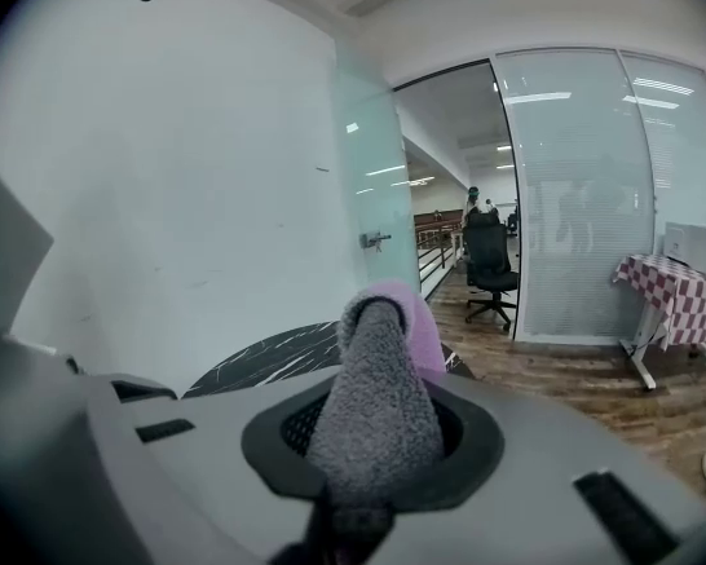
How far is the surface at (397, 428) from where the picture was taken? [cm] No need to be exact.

around 5cm

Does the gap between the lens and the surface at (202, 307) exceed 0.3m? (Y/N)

Y

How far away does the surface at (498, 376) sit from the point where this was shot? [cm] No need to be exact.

around 108cm

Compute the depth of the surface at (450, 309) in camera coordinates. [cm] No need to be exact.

around 212cm

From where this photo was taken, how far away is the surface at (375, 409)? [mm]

around 52mm

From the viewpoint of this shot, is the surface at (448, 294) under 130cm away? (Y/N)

N

